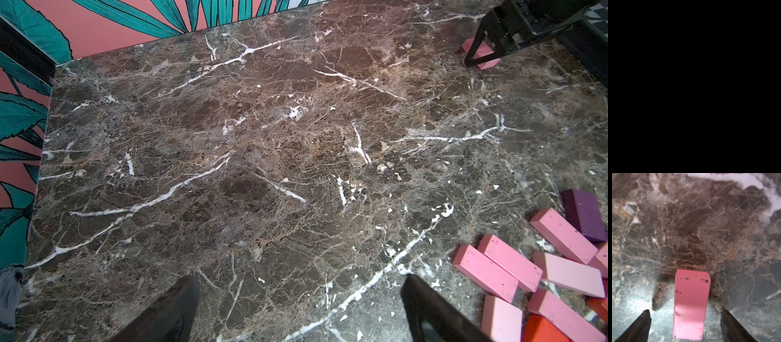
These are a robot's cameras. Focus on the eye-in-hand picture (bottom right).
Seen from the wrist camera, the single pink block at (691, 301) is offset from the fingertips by 0.005 m to the right.
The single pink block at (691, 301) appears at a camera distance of 0.081 m.
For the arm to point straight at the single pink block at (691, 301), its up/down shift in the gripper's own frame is 0.022 m up.
